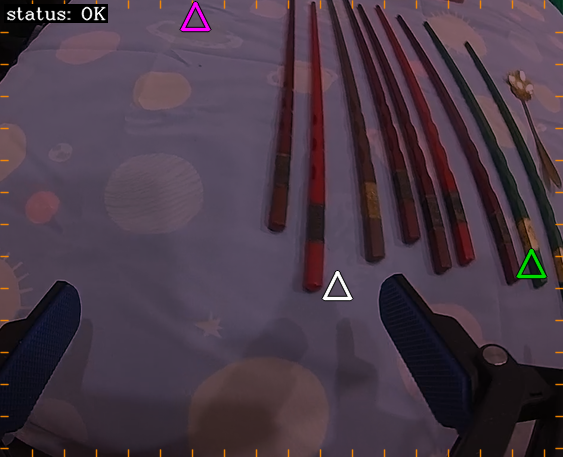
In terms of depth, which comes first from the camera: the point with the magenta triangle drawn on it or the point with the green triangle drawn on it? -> The point with the green triangle drawn on it
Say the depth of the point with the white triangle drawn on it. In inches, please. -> 6.2 inches
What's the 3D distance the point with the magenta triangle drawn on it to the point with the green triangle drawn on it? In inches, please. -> 11.2 inches
